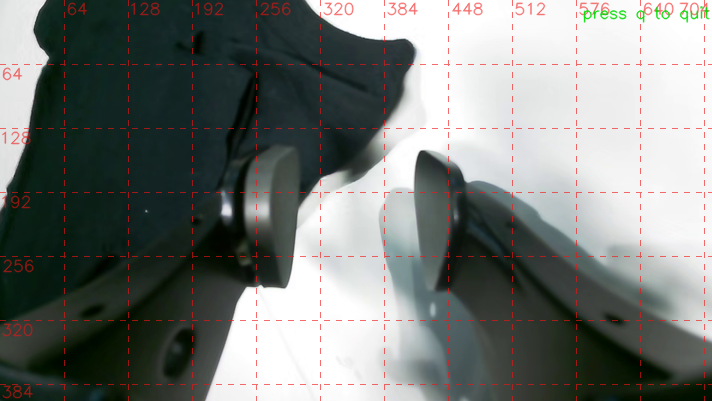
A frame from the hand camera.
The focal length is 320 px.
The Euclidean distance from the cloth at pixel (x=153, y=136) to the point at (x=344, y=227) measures 7.7 inches.
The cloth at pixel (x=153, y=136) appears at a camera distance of 10.5 inches.
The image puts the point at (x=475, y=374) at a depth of 5.8 inches.
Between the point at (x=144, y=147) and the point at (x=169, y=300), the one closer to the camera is the point at (x=169, y=300).
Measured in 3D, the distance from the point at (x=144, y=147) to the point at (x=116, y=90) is 2.9 inches.
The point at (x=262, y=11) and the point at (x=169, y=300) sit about 8.2 inches from each other.
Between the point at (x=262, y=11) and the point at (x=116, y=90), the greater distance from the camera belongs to the point at (x=116, y=90).
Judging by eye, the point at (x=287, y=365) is 7.7 inches from the camera.
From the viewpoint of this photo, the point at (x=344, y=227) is 7.1 inches away.
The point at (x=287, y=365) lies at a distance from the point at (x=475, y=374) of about 4.4 inches.
